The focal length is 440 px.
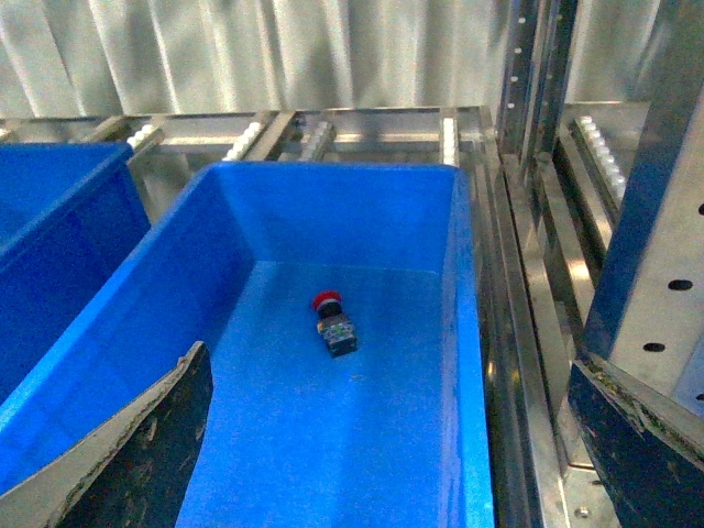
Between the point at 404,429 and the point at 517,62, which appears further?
the point at 517,62

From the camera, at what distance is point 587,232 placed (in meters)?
0.736

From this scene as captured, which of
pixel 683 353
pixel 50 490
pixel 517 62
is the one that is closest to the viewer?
pixel 50 490

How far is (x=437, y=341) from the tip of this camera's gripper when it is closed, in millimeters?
460

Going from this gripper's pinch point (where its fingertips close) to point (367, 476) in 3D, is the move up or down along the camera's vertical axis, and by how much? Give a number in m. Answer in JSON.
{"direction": "down", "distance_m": 0.178}

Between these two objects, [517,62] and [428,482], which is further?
[517,62]

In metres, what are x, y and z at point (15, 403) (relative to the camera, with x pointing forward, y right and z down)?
(0.312, -0.242, 0.096)

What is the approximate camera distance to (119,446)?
0.069 meters

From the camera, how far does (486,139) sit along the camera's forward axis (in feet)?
3.163

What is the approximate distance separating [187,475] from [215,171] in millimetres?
560

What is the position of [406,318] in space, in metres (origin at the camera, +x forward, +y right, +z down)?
(0.579, 0.071, 0.065)

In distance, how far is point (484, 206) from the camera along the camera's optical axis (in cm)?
82.4

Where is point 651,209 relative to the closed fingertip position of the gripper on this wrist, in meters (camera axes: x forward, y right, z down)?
(0.132, 0.152, -0.055)

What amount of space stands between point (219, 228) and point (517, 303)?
417 mm

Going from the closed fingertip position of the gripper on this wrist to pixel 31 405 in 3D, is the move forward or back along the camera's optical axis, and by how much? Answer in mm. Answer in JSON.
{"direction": "forward", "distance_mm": 217}

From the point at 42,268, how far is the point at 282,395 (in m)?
0.308

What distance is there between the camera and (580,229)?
76.2 centimetres

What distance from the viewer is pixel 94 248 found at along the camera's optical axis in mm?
576

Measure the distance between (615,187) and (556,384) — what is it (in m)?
0.487

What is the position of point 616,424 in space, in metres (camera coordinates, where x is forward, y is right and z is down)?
(0.083, 0.051, 0.030)

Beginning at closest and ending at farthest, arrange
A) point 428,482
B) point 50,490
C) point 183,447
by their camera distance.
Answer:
point 50,490
point 183,447
point 428,482

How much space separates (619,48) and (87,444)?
1.096 meters

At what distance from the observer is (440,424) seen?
45.7cm

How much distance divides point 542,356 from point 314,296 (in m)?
0.306

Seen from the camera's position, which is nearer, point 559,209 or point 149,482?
point 149,482

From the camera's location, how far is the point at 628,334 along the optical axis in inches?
10.97

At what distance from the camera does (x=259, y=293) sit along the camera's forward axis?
25.10 inches
